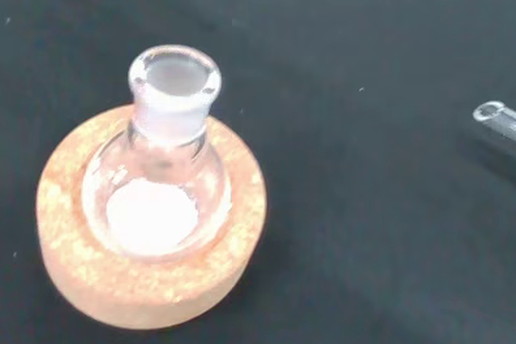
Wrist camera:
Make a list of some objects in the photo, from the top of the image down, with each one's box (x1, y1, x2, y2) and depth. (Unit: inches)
1. clear glass pear-shaped flask: [82, 46, 231, 259], 10.6 in
2. cork ring stand: [36, 106, 266, 330], 10.5 in

